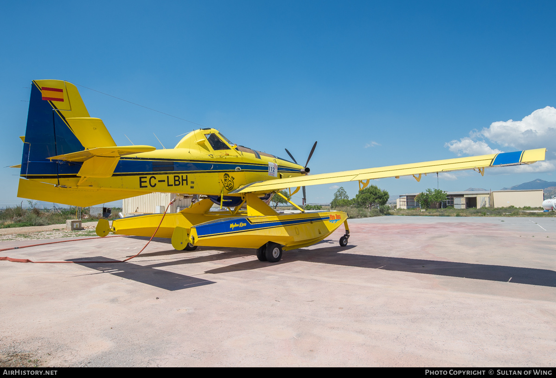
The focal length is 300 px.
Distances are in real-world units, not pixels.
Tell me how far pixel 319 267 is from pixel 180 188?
176 inches

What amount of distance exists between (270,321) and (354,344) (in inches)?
48.2

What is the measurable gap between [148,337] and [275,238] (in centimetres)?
526

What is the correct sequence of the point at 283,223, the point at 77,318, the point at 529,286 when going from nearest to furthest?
1. the point at 77,318
2. the point at 529,286
3. the point at 283,223

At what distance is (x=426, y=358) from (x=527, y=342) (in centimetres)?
136

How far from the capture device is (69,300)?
16.3 feet

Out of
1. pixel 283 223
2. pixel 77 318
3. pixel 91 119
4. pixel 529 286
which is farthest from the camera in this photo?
pixel 283 223

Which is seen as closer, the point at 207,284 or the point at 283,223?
the point at 207,284

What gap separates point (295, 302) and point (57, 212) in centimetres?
3087

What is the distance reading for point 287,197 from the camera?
10859mm

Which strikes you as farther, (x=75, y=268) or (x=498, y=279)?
(x=75, y=268)

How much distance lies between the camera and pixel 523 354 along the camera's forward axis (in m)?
3.06

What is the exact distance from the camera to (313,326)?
3.91 m

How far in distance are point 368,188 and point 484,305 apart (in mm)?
68547

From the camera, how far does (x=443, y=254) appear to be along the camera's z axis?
9625 mm

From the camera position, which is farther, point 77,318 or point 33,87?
point 33,87

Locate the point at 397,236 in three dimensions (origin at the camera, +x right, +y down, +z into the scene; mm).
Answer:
(5899, 2330, 14797)

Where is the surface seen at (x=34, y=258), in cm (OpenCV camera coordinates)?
(-711, 202, 871)

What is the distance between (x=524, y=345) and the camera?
10.7 feet

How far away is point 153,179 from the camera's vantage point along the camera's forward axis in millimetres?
7961

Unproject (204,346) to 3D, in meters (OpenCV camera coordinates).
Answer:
(-0.81, 1.75, 3.31)

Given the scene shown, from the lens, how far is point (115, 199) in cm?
827

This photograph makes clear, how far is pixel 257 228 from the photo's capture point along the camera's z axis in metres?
8.23
